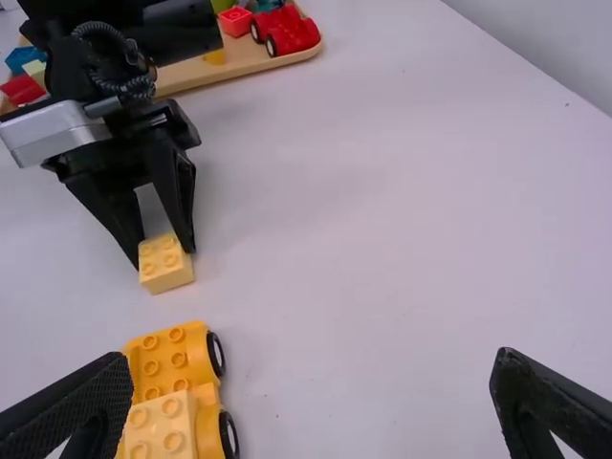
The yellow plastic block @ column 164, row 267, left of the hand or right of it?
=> It's left for the yellow plastic block @ column 164, row 267.
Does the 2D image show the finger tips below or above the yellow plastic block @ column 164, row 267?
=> In the 2D image, the finger tips are below the yellow plastic block @ column 164, row 267.
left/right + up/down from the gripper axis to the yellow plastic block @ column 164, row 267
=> It's 101 millimeters to the left and 63 millimeters down in the gripper's frame.
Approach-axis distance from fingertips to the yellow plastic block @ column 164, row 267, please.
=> About 156 millimeters, forward only.
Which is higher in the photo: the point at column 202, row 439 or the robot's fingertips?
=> The robot's fingertips are higher in the photo.
